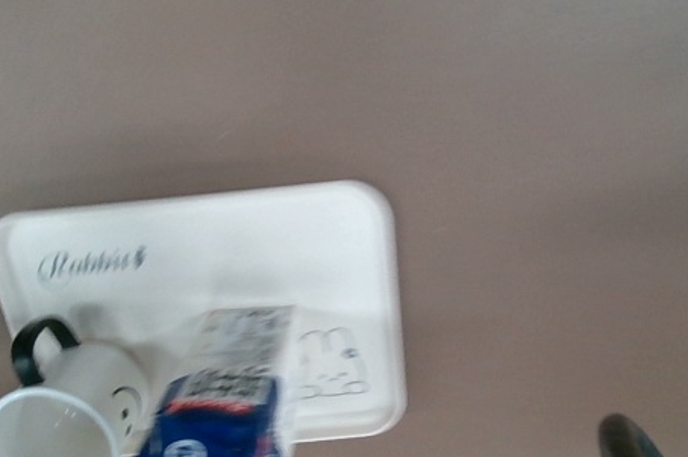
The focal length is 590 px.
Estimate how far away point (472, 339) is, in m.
0.487
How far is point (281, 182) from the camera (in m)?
0.436
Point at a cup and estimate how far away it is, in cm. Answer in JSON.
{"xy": [53, 435], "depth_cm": 47.1}
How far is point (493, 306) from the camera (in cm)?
47.6
